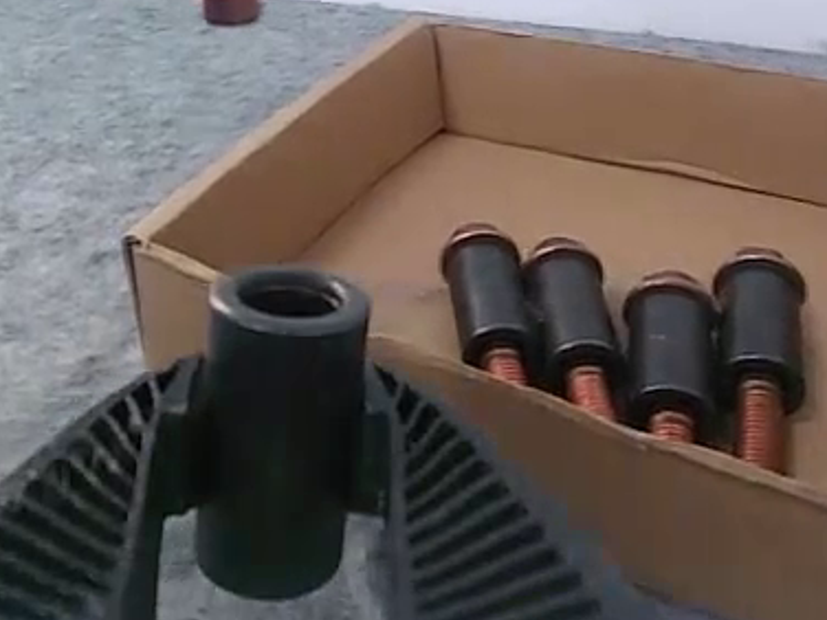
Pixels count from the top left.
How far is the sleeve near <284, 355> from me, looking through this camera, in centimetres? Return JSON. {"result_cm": 10.9}
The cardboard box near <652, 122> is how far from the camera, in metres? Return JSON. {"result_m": 0.304}
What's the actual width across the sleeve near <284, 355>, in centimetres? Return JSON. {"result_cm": 1.9}
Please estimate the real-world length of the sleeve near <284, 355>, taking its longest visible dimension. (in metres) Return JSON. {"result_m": 0.040}
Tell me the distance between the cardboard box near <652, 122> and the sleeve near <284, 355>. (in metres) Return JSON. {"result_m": 0.223}
